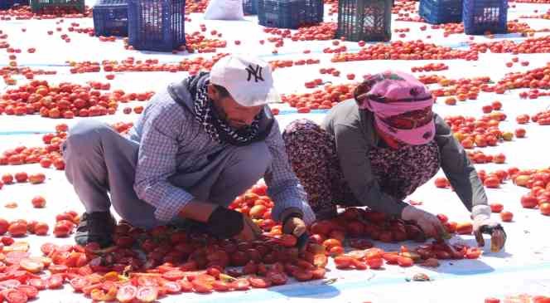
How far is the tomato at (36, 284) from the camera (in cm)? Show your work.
Endpoints: (26, 283), (46, 284)
True size ≈ 7.0 cm
Apparent size = √((46 − 26)² + (284 − 283)²) = 20 px
Focal length ≈ 830 px
Distance from the camera = focal length × true size ÷ apparent size = 830 × 7.0 ÷ 20 = 290.5 cm
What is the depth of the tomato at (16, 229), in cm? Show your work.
Endpoints: (7, 229), (27, 229)
True size ≈ 8.7 cm
Apparent size = 27 − 7 = 20 px
Distance from the camera = focal length × true size ÷ apparent size = 830 × 8.7 ÷ 20 = 361.0 cm
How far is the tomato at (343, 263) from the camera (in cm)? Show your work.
Endpoints: (333, 262), (353, 262)
True size ≈ 7.5 cm
Apparent size = 353 − 333 = 20 px
Distance from the camera = focal length × true size ÷ apparent size = 830 × 7.5 ÷ 20 = 311.2 cm
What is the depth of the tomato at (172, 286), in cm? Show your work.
Endpoints: (163, 287), (181, 287)
True size ≈ 6.4 cm
Apparent size = 181 − 163 = 18 px
Distance from the camera = focal length × true size ÷ apparent size = 830 × 6.4 ÷ 18 = 295.1 cm
